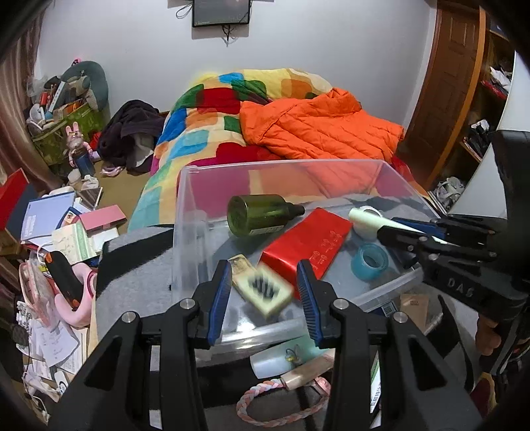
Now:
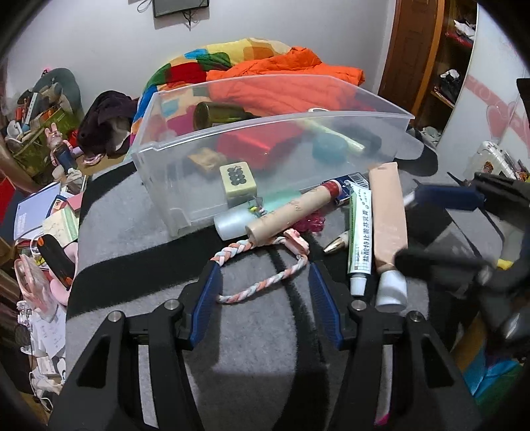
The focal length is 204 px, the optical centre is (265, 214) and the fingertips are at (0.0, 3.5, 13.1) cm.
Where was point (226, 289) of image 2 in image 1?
[257, 415]
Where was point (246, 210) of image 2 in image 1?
[283, 357]
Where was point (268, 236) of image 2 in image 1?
[300, 385]
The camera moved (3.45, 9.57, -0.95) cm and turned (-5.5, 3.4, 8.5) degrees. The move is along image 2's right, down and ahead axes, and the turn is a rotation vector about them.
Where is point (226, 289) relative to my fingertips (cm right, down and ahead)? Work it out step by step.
In image 1: (257, 415)
Lens distortion: too large to triangulate
Estimated depth ≈ 12.0 cm
Right of the camera ≈ -2.4 cm
Down from the camera ≈ 4.7 cm
Offset = (right, down, depth) − fingertips = (-2.4, 4.7, 12.0) − (0.0, 3.5, 13.1) = (-2.4, 1.2, -1.1) cm
Between the fingers? maybe
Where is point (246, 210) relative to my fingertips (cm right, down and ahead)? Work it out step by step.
In image 1: (283, 357)
Lens distortion: too large to triangulate
Estimated depth ≈ 14.5 cm
Right of the camera = (x − centre x) × depth / focal length = (246 − 265) × 14.5 / 204 = -1.4 cm
Down from the camera = (y − centre y) × depth / focal length = (210 − 214) × 14.5 / 204 = -0.3 cm
Offset = (right, down, depth) − fingertips = (-1.4, -0.3, 14.5) − (0.0, 3.5, 13.1) = (-1.4, -3.8, 1.4) cm
Between the fingers? no
